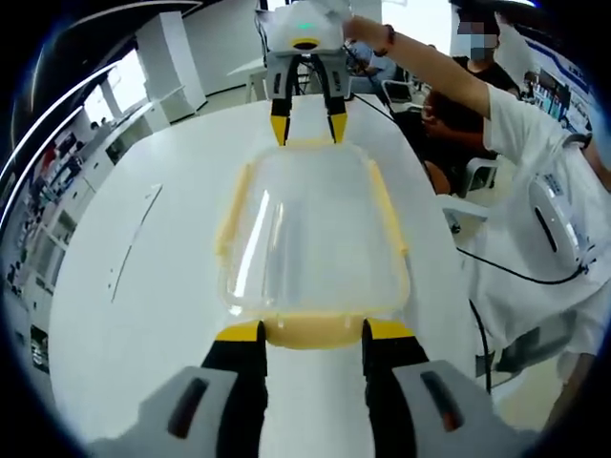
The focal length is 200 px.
depth difference (the spot at pixel (459, 342) farther than the spot at pixel (313, 343)): 5 cm
the yellow end latch located at (312, 327) depth (from camera): 11 cm
the spot at pixel (360, 250) distance to camera: 24 cm
the yellow end latch located at (312, 327)–the spot at pixel (360, 250) distance: 15 cm
estimated depth of the spot at pixel (197, 93): 287 cm
the spot at pixel (147, 150) depth (from camera): 57 cm
the spot at pixel (176, 298)/the spot at pixel (449, 128) closer to camera: the spot at pixel (176, 298)
